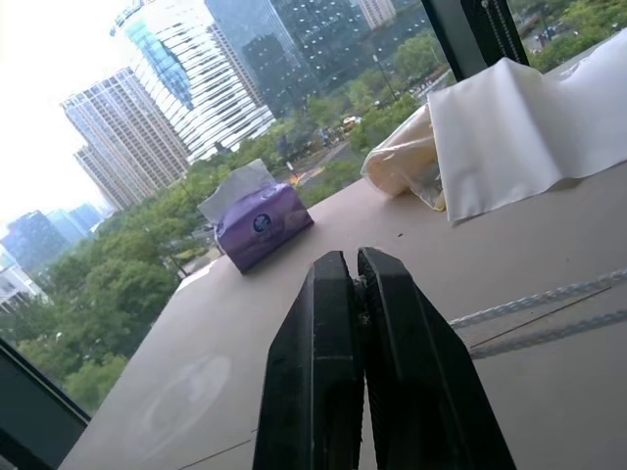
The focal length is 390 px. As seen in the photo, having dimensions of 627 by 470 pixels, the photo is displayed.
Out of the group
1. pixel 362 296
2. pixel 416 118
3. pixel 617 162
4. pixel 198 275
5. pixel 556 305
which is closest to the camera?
pixel 362 296

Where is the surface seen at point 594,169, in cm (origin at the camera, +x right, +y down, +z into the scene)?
(19.8, -4.7, 27.0)

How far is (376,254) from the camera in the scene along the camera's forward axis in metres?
0.090

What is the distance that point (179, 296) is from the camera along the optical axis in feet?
2.218

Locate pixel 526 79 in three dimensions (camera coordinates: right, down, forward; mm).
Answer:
(188, -138, 337)

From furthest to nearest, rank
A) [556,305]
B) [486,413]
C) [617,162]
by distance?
[617,162] → [556,305] → [486,413]

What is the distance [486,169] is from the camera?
328 mm

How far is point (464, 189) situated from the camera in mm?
333

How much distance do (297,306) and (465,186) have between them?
0.298 metres

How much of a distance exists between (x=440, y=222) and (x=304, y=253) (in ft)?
0.647

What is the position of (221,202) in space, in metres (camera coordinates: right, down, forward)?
(-0.136, -0.050, 0.574)

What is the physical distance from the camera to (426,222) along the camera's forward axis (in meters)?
0.364

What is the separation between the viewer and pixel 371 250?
0.311ft

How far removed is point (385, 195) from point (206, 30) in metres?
0.741

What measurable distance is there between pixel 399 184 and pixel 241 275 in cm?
26.9

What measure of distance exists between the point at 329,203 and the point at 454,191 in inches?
13.51

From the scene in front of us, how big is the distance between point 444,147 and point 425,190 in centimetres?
5.5

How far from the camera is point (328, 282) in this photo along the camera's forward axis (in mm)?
75

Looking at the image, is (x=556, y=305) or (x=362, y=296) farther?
(x=556, y=305)

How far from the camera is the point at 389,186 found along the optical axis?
45.3 centimetres

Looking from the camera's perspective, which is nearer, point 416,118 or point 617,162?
point 617,162

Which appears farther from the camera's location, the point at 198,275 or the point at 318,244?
the point at 198,275

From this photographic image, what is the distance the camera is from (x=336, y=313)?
6.8 cm
